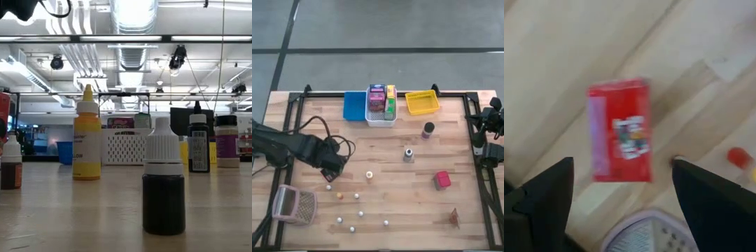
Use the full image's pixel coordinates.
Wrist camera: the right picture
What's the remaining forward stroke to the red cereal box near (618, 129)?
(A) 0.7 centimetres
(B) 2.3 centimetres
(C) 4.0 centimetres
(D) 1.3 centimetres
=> C
